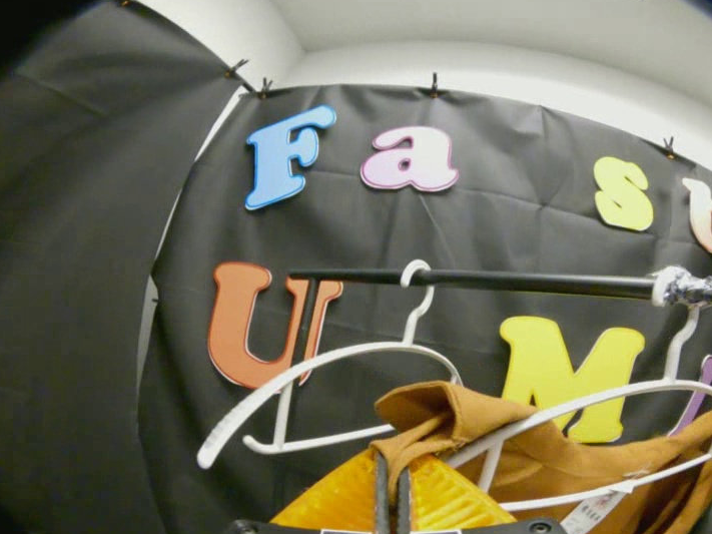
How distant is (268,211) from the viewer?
69.4 centimetres

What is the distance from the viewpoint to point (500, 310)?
556 millimetres

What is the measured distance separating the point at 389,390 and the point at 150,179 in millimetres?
718

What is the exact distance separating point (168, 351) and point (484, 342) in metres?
0.68

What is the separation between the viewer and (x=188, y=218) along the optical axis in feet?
2.23

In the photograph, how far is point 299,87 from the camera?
79.6 centimetres

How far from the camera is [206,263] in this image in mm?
664

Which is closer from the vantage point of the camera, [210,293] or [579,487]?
[579,487]

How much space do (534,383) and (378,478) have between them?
53.8 cm

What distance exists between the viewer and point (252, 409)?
0.15m

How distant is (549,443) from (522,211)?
58.5cm

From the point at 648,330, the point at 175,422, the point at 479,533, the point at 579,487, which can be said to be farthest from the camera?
the point at 175,422

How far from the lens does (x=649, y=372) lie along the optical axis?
42.9cm

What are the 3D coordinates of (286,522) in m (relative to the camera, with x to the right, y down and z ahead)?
(-0.024, 0.083, 0.064)

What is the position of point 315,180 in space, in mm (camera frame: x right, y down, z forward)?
(-93, -221, 696)

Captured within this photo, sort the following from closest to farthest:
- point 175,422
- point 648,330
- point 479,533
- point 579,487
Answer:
1. point 479,533
2. point 579,487
3. point 648,330
4. point 175,422

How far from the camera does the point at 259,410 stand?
573mm

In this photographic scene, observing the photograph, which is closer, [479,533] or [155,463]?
[479,533]

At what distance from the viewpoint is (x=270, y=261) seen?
661mm

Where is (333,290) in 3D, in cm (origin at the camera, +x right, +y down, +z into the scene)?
(-4.4, 5.0, 62.5)

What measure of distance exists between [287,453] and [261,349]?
0.25m

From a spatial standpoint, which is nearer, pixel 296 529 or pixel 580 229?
pixel 296 529

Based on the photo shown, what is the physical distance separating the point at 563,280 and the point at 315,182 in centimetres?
59.5
